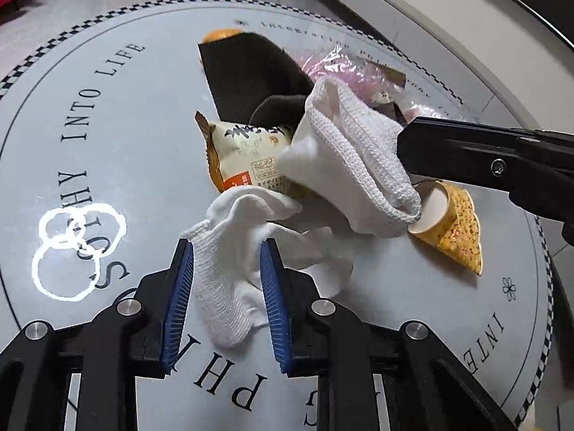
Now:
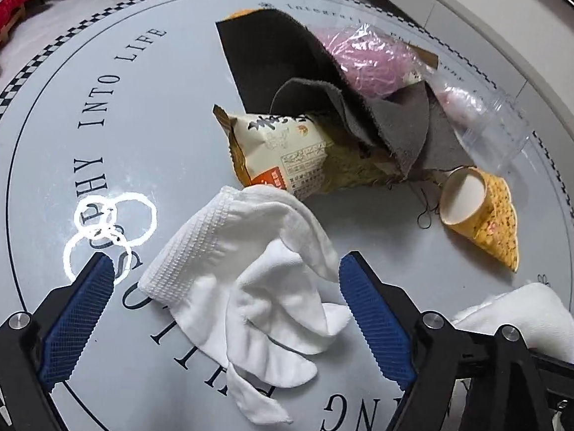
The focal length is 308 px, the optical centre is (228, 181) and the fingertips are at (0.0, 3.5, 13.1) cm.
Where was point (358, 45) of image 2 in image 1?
[330, 67]
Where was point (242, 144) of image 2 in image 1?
[218, 149]
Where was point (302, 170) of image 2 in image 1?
[270, 176]
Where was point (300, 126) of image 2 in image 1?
[271, 137]
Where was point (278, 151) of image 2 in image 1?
[249, 157]
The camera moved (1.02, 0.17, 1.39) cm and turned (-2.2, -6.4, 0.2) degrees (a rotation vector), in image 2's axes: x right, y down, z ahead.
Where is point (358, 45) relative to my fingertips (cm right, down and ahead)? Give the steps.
In image 1: (330, 67)
Lens distortion: too large to triangulate
Depth by eye ≈ 23.4 cm
Right of the camera ≈ 11.4 cm
Down from the camera ≈ -11.9 cm
From the fingertips = (right, down, depth) - fingertips = (11.4, -11.9, 23.4) - (0.0, 3.5, 13.1) = (11.4, -15.4, 10.3) cm
Is that point where the fingertips would close? no
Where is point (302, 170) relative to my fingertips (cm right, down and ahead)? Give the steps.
In image 1: (270, 176)
Lens distortion: too large to triangulate
Depth by eye ≈ 17.4 cm
Right of the camera = (x - centre x) · depth / focal length = (302 - 228) · 17.4 / 308 = 4.2 cm
Down from the camera = (y - centre y) · depth / focal length = (170 - 181) · 17.4 / 308 = -0.6 cm
From the fingertips = (right, down, depth) - fingertips = (4.2, -0.6, 17.4) - (0.0, 3.5, 13.1) = (4.2, -4.1, 4.3) cm
Is that point where the fingertips would close? no
